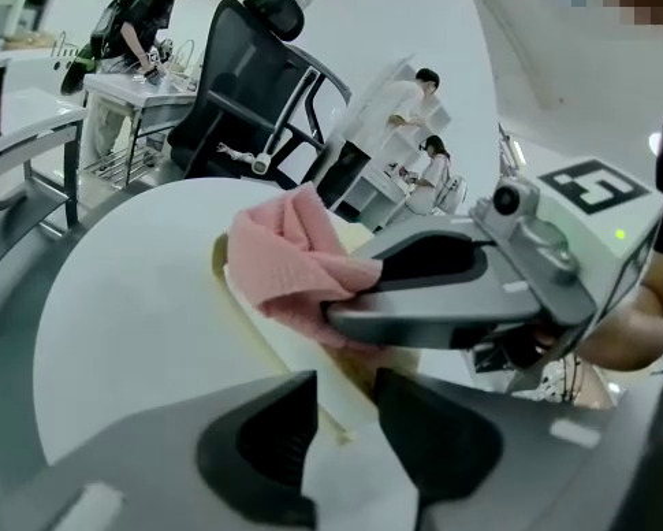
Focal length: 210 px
Q: whats closer to the camera point (x=260, y=288) or point (x=167, y=296)
A: Point (x=260, y=288)
Q: How far back from the lens is point (x=480, y=111)?
A: 2083 mm
Q: When you look at this picture and think about how far things are from the camera, which would you say is nearer, point (x=160, y=318) or point (x=315, y=144)?
A: Point (x=160, y=318)
Q: Quick one: point (x=256, y=184) or point (x=490, y=145), which is farther out from the camera?
A: Point (x=490, y=145)
